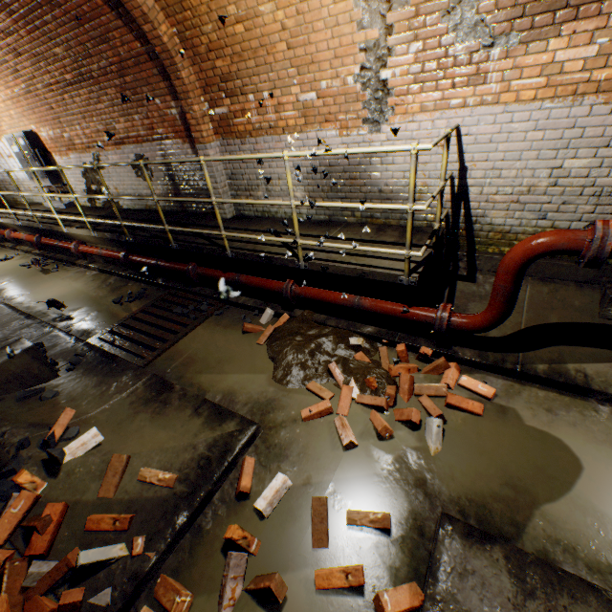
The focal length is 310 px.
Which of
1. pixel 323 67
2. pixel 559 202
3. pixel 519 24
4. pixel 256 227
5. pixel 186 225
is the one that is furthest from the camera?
pixel 186 225

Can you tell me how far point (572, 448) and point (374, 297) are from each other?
7.42 ft

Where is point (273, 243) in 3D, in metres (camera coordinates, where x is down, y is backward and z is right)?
(-0.92, -4.48, -0.47)

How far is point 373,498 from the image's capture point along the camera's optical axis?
94.8 inches

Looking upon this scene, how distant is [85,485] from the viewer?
2510mm

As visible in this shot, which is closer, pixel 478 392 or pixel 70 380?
pixel 478 392

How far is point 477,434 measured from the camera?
108 inches

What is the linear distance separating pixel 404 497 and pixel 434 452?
0.48 m

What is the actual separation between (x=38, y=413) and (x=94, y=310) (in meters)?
2.82

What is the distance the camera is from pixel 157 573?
218 centimetres

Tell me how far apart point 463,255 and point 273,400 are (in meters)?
3.09

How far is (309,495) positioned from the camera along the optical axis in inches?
97.8

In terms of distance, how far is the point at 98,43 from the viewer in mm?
4922

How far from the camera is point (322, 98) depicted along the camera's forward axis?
3.99 m

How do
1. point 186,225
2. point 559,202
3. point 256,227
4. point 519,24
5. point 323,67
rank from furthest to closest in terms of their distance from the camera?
point 186,225 > point 256,227 > point 323,67 > point 559,202 > point 519,24

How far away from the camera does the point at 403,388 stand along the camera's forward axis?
3.18m

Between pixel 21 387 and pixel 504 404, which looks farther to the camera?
pixel 21 387

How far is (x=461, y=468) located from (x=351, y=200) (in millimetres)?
3626

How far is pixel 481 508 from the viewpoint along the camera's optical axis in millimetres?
2264

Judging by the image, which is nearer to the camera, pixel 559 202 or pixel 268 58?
pixel 559 202

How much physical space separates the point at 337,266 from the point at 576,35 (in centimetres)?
291

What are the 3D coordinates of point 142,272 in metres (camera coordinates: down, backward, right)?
(-0.14, -1.25, -0.67)

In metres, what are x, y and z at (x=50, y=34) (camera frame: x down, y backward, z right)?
(-4.51, -5.09, -4.26)
